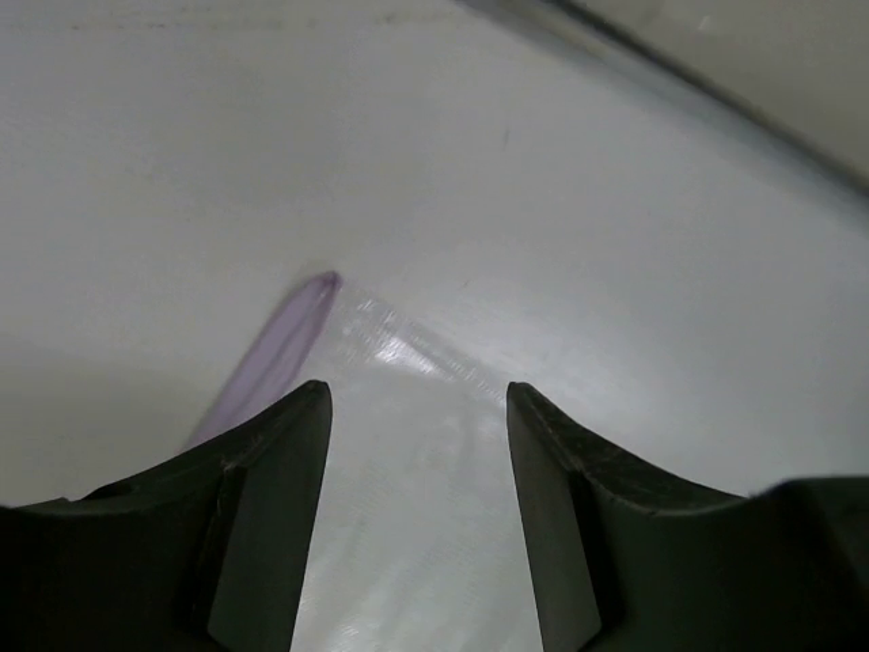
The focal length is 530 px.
Would a rightward sideways sweep of the gripper, in the camera's view, be the direction that could clip the lilac zip strip seen at [264, 379]?
no
To keep the lilac zip strip seen at [264, 379] in the shot while discarding one half, left or right, which half goes?
right
